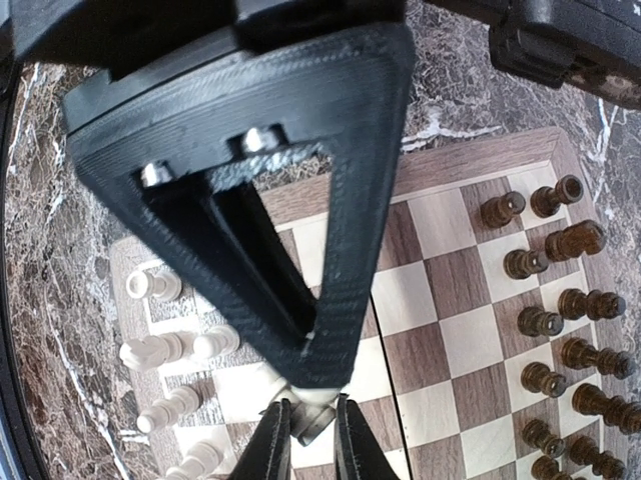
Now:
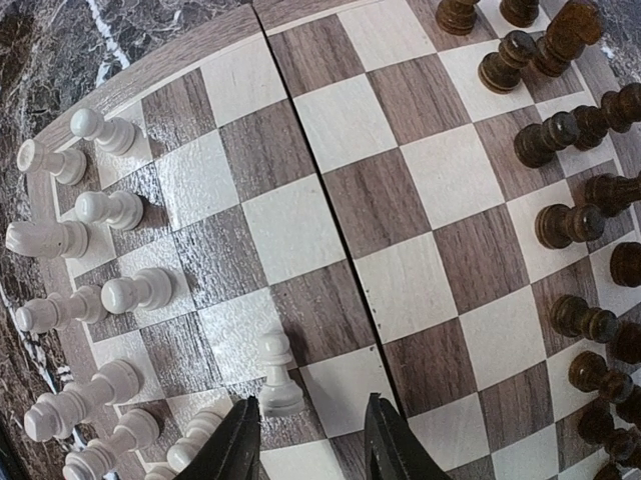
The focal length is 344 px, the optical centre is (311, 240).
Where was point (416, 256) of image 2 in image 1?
[438, 395]
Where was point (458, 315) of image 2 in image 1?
[459, 432]
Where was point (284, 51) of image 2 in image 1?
hidden
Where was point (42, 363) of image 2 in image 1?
[103, 423]
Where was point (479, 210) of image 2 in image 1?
[484, 366]
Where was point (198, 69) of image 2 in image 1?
[291, 230]
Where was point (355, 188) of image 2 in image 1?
[404, 349]
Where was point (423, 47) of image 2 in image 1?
[467, 239]
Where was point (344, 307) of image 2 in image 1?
[386, 424]
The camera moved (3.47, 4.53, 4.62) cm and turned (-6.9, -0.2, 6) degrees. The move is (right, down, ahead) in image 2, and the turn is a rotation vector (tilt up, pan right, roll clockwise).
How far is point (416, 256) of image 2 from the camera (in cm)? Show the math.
Same point in image 1: (438, 395)
Lens distortion: too large to triangulate
Depth by eye ≈ 11.0 cm
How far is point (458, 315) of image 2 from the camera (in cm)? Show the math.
Same point in image 1: (459, 432)
Lens distortion: too large to triangulate
Depth by eye ≈ 10.8 cm
